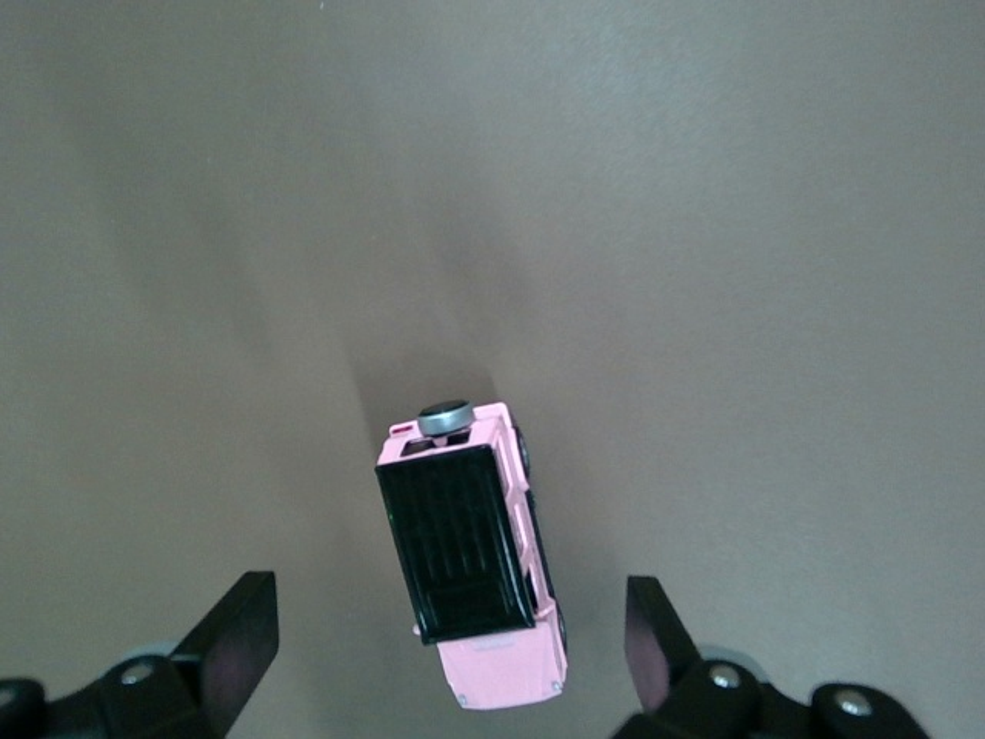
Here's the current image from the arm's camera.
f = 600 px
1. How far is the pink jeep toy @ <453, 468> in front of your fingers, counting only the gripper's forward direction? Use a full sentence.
The gripper's remaining advance to be level with the pink jeep toy @ <453, 468> is 0.031 m.
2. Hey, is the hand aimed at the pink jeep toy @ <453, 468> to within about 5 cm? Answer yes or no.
yes
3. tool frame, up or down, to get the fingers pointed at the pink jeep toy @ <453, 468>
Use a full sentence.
For pointing at the pink jeep toy @ <453, 468>, the required vertical shift in gripper coordinates is up.
